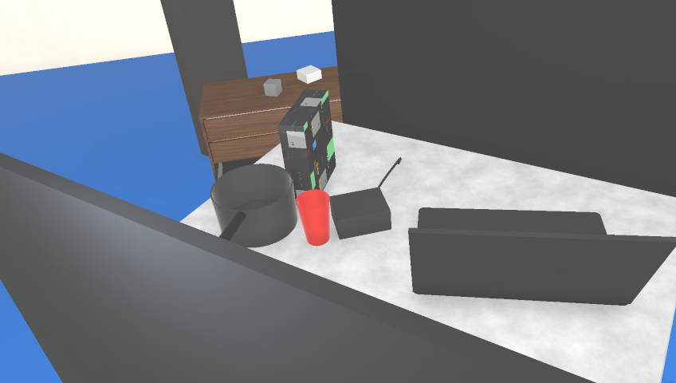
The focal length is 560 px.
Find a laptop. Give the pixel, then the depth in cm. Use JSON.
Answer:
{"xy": [530, 256], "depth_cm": 82.2}

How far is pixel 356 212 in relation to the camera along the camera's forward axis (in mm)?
1118

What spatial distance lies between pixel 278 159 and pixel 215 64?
1.53m

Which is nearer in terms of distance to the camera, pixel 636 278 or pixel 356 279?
pixel 636 278

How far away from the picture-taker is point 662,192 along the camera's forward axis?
132.0 centimetres

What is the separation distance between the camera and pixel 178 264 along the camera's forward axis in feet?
1.78

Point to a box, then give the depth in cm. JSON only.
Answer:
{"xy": [360, 213], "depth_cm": 111.4}

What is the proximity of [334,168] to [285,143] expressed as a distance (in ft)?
0.73

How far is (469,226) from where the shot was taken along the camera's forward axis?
1.11 metres

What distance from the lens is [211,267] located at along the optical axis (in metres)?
0.51

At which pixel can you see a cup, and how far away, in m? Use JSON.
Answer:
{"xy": [316, 216], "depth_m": 1.068}

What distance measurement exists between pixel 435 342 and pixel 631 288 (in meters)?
0.62

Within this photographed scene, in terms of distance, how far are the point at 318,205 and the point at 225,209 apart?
0.603ft

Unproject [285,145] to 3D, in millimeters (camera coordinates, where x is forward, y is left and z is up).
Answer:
(1152, 108, 94)

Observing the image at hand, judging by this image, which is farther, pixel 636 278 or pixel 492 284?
pixel 492 284

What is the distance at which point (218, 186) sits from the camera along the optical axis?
1.18 metres

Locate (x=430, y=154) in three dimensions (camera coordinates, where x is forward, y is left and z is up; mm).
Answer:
(1362, -226, 90)

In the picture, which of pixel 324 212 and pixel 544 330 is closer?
pixel 544 330

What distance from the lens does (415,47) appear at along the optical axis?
146.6 cm

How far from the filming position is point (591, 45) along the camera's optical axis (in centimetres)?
123.0
